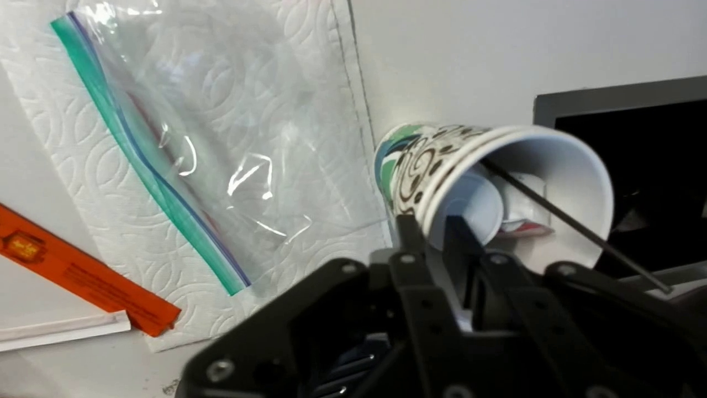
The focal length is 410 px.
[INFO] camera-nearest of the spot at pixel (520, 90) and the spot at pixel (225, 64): The spot at pixel (225, 64).
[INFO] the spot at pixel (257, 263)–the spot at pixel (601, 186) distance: 8 inches.
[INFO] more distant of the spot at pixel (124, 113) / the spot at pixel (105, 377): The spot at pixel (105, 377).
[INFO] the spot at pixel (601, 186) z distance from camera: 7 inches.
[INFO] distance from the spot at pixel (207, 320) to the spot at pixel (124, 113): 6 inches.
